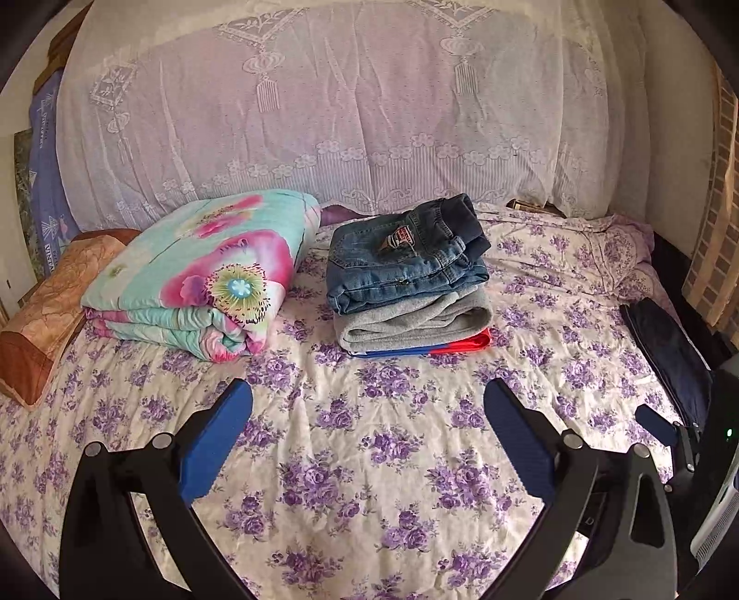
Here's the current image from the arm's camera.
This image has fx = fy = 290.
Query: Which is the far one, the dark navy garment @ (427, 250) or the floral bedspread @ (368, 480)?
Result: I think the dark navy garment.
